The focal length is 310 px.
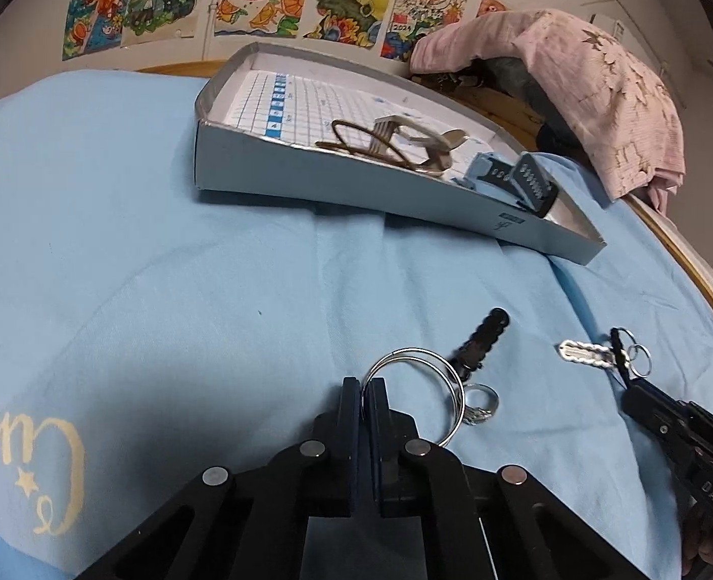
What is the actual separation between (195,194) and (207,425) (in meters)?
0.12

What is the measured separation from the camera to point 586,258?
0.23 metres

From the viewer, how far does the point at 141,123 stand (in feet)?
0.46

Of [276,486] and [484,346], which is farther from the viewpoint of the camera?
[484,346]

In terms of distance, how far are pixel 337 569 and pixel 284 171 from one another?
0.16 m

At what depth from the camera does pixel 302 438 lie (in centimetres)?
9.4

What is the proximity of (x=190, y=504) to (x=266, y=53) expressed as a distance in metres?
0.37

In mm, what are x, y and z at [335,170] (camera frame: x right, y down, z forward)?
(-10, -56, 139)

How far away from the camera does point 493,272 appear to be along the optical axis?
0.18 metres

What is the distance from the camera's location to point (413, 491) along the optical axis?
6.2cm

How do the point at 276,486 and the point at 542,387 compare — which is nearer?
the point at 276,486

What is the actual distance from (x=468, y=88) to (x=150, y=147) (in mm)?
884

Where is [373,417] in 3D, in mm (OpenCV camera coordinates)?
(5, 40, 91)

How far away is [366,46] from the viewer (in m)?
0.79

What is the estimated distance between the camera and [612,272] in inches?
9.37

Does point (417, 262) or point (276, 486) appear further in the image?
point (417, 262)

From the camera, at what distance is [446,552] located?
40 millimetres
